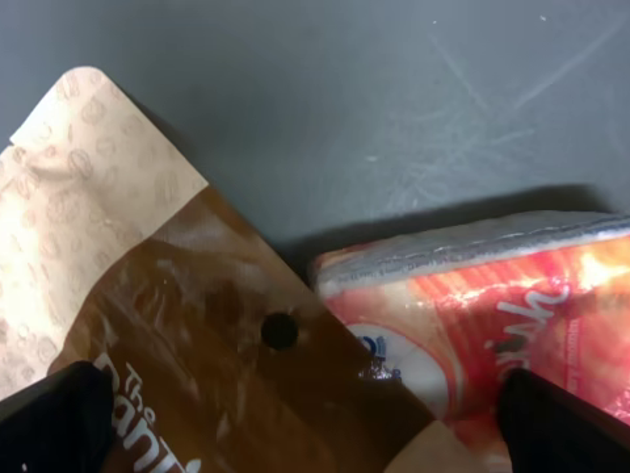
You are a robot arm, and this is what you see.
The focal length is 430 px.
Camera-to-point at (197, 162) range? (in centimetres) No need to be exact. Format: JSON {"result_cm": 10}
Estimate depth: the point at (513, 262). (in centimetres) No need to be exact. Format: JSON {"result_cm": 8}
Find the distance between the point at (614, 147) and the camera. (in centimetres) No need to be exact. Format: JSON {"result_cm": 10}
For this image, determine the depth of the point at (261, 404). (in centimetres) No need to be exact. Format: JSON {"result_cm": 8}
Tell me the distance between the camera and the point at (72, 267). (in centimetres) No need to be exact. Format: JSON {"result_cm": 10}
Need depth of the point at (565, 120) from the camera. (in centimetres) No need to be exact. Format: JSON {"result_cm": 10}
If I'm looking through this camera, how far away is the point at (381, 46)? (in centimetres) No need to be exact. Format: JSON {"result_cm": 10}
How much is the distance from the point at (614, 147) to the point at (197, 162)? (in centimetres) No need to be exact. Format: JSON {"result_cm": 10}
